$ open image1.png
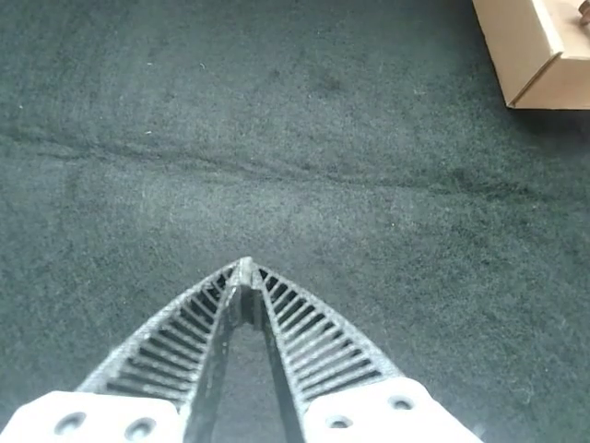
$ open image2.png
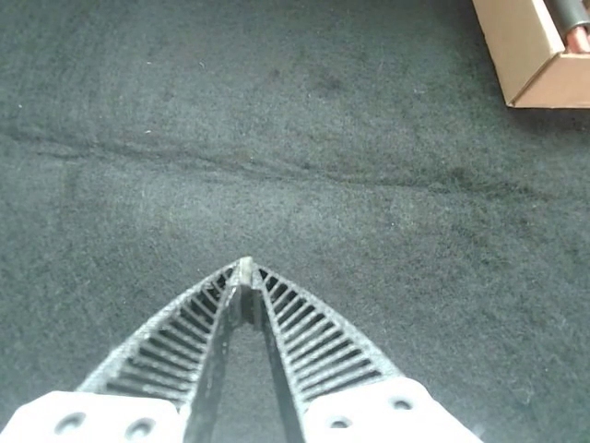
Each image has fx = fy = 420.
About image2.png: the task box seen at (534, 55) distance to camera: 0.199 meters
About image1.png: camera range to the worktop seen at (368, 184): 0.196 meters
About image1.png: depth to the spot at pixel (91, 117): 0.195 meters
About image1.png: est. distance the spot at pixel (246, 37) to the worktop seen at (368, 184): 0.103 meters
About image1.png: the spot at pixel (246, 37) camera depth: 0.222 meters
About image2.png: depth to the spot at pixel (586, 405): 0.170 meters
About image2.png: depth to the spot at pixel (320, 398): 0.080 meters
